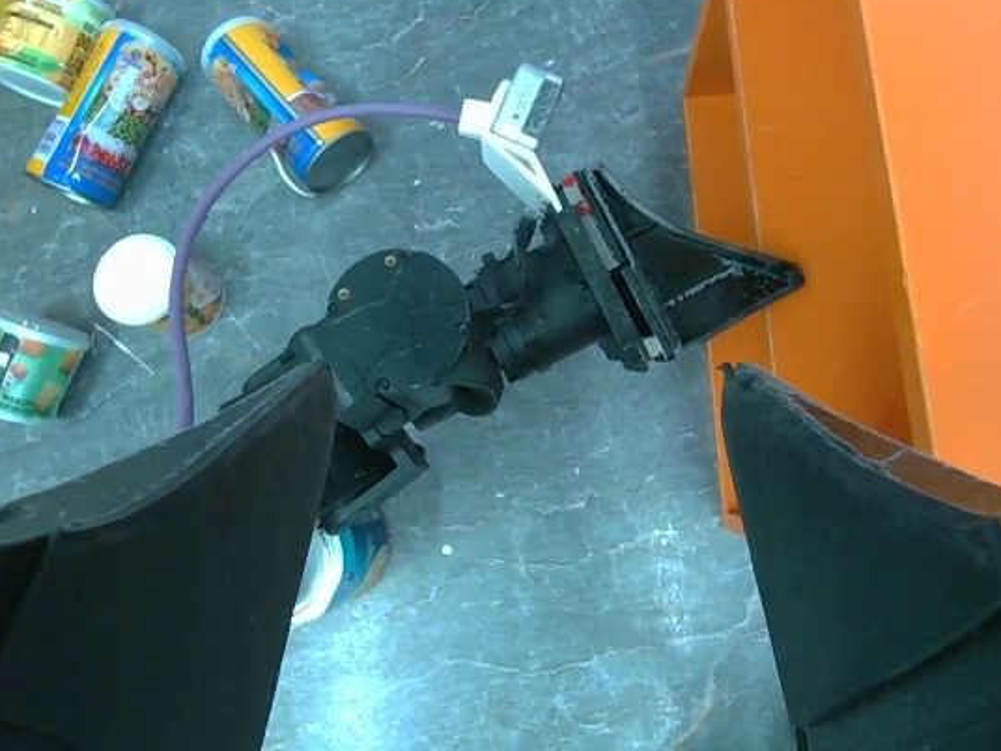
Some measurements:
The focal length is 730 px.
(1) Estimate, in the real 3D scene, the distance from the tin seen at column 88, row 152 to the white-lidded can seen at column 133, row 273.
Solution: 12.0 centimetres
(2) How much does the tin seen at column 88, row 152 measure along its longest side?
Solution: 14.6 centimetres
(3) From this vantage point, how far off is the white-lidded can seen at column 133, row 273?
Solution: 52.1 centimetres
